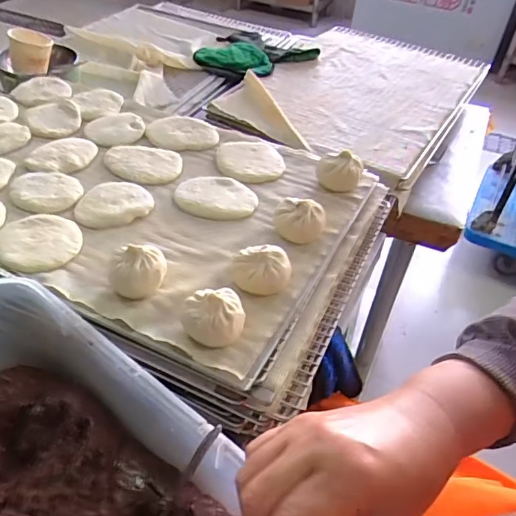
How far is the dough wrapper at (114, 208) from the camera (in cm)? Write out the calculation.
Opposite edges: (73, 211), (154, 200)
Actual size ≈ 10.2 cm
Apparent size = √((154 − 73)² + (211 − 200)²) = 82 px
Focal length ≈ 500 px
Depth = focal length × actual size / apparent size = 500 × 10.2 / 82 = 62.2 cm
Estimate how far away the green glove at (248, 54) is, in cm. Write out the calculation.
Opposite edges: (192, 54), (319, 54)
Actual size ≈ 28.1 cm
Apparent size = 319 − 192 = 127 px
Depth = focal length × actual size / apparent size = 500 × 28.1 / 127 = 110.6 cm
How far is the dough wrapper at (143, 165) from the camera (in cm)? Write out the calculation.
Opposite edges: (103, 158), (182, 170)
Actual size ≈ 11.0 cm
Apparent size = √((182 − 103)² + (170 − 158)²) = 80 px
Depth = focal length × actual size / apparent size = 500 × 11.0 / 80 = 68.8 cm
